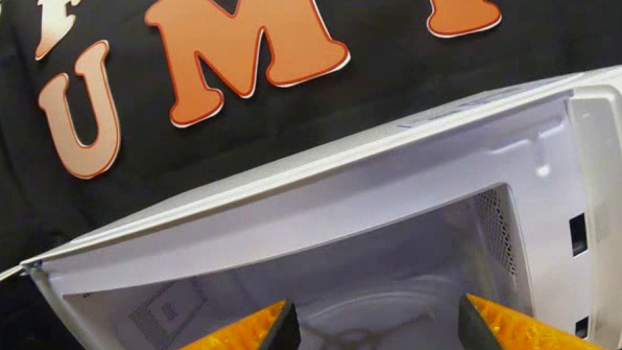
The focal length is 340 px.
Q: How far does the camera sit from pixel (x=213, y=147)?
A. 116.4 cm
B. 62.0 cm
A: B
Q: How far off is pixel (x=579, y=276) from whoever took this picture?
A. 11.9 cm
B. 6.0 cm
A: A
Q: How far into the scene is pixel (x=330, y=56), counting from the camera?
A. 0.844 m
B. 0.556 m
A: B
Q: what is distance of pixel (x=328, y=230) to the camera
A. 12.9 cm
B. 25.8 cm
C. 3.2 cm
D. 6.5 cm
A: A
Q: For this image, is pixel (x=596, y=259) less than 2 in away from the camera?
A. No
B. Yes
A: A
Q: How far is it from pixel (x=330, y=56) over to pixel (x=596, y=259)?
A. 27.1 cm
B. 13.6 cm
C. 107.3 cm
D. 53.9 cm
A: D
